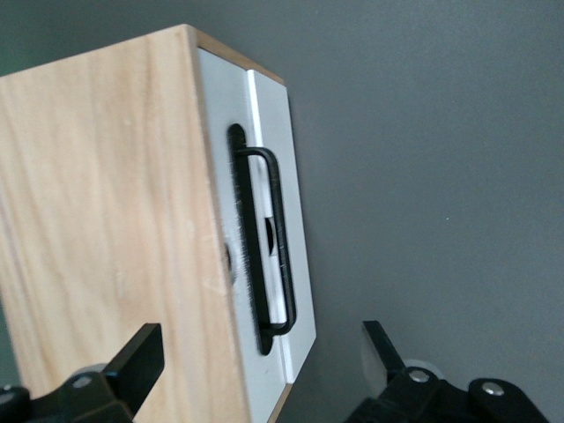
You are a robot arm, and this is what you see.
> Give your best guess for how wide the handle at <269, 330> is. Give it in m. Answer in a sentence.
The handle at <269, 330> is roughly 0.036 m across.
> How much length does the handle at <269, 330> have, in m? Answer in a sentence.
Physically, the handle at <269, 330> is about 0.169 m in length.
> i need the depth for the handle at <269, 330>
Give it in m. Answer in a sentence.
From where the picture was taken, the handle at <269, 330> is about 0.310 m away.
